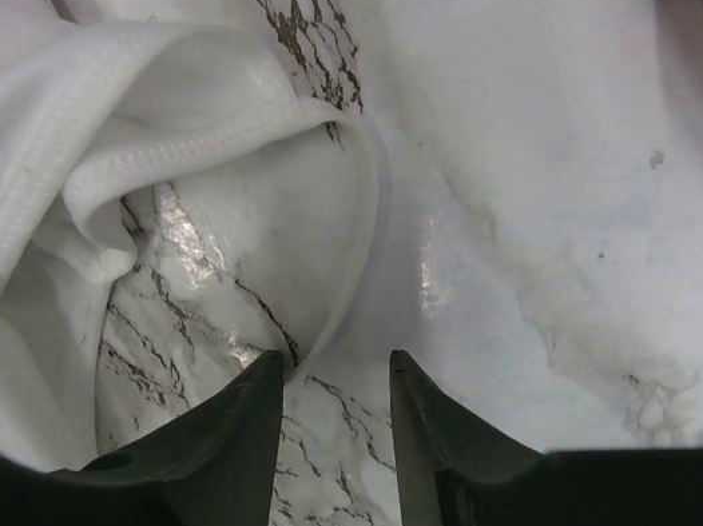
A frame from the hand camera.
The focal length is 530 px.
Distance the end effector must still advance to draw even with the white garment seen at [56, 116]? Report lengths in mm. 9 millimetres.
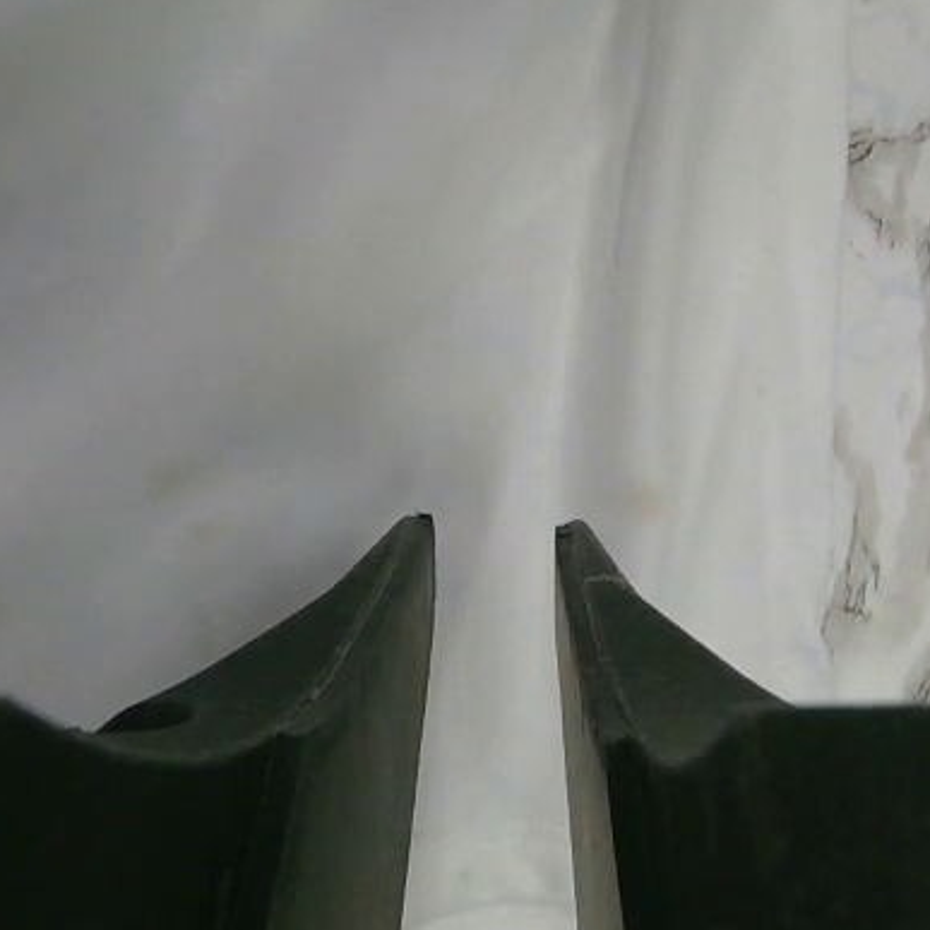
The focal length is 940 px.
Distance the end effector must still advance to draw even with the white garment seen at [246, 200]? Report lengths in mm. 50 millimetres.
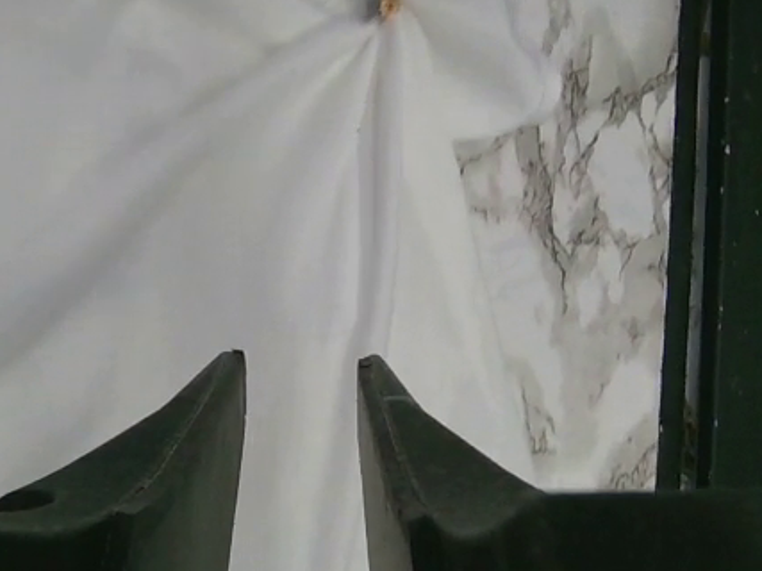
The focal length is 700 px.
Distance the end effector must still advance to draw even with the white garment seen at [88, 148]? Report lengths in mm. 98 millimetres.
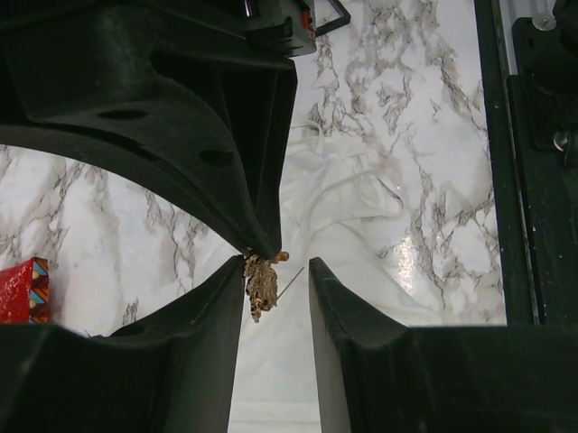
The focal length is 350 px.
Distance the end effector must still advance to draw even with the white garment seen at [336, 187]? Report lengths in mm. 199 millimetres.
